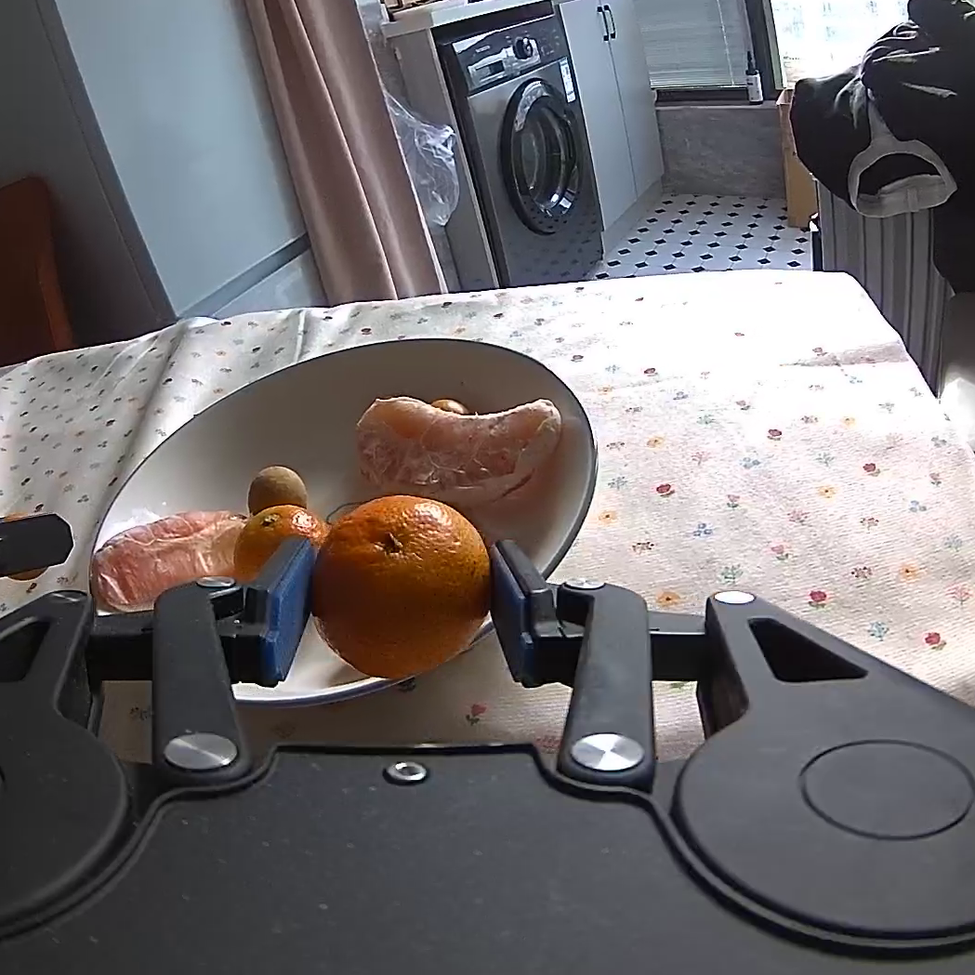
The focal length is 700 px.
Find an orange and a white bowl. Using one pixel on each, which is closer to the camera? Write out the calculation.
Orange: pixel (402, 567), depth: about 11.9 cm
White bowl: pixel (294, 415), depth: about 33.7 cm
Comparison: 11.9 < 33.7
Closer to the camera: orange
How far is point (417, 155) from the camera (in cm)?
143.5
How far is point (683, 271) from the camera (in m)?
1.968
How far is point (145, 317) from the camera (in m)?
1.089
